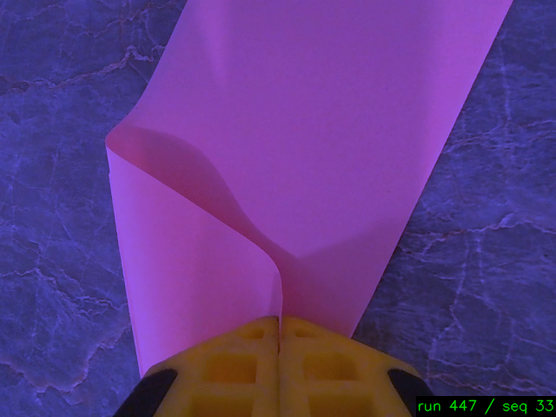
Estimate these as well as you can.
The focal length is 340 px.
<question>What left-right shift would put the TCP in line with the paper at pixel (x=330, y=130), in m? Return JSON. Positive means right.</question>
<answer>{"right_m": 0.014}</answer>
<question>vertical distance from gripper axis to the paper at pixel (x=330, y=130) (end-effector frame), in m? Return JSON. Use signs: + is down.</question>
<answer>{"down_m": -0.049}</answer>
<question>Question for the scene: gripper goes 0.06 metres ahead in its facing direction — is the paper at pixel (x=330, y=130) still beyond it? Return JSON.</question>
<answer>{"result": false}</answer>
